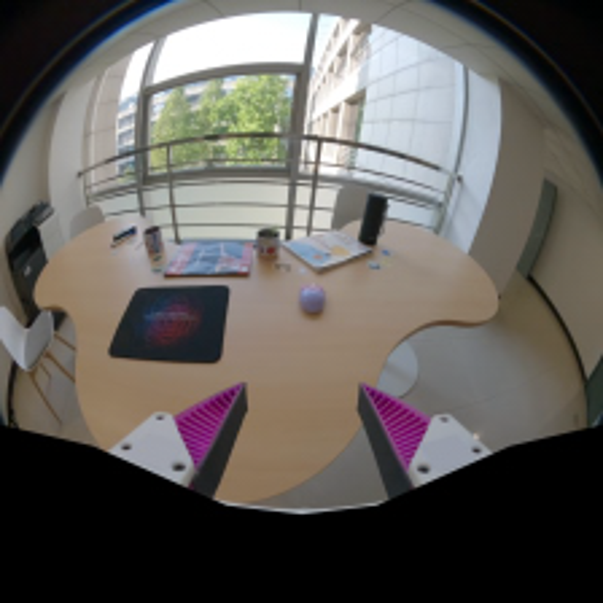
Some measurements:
What depth does the camera see the dark rectangular mouse mat at (173, 327) at? Answer in m. Reply in plain English.
Answer: Maybe 0.489 metres.
Would you say pixel (192, 434) or the small pale rounded mouse at (313, 300) is farther from the camera? Reply in plain English.
Answer: The small pale rounded mouse at (313, 300) is farther.
What's the camera depth reading for pixel (418, 383)? Answer in m. Reply in plain English.
Answer: About 1.262 metres.
Does the gap between the lens and the light wooden table at (270, 378) exceed 0.2 metres? Write 1 for yes and 0 for no.
Answer: 1
